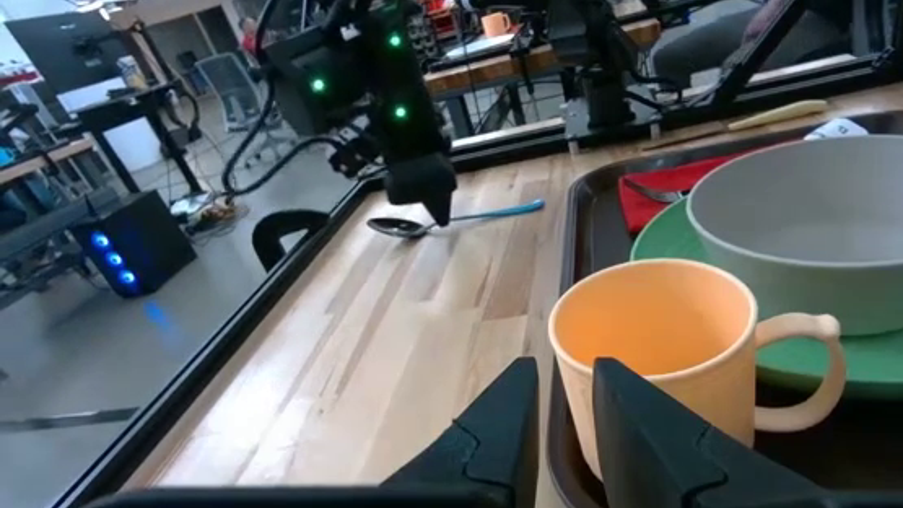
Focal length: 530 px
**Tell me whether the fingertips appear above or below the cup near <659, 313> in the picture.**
below

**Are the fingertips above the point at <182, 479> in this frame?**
yes

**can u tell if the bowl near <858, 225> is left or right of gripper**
right

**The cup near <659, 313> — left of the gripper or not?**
no

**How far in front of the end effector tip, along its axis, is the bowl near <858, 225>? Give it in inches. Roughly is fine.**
10 inches

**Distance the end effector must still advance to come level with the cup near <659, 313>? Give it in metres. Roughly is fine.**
0.14 metres

